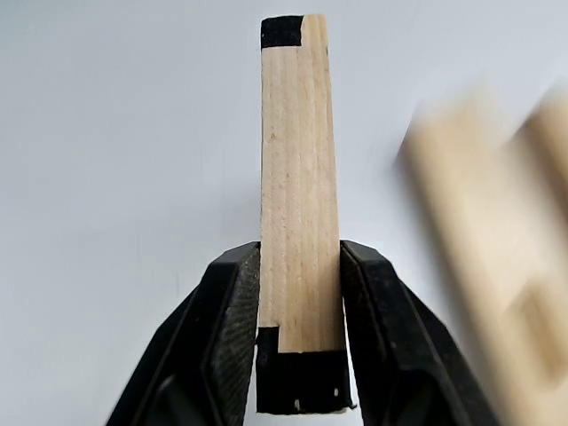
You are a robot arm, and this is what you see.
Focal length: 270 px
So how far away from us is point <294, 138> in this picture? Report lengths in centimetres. Estimated at 10.1 centimetres.
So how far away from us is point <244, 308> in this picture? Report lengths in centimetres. Estimated at 7.2 centimetres.
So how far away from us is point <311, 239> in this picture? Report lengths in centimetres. Estimated at 9.1 centimetres.
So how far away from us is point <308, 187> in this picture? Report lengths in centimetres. Estimated at 9.6 centimetres.
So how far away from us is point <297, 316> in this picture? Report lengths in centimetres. Estimated at 8.4 centimetres.
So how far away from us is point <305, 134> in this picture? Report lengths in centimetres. Estimated at 10.1 centimetres.
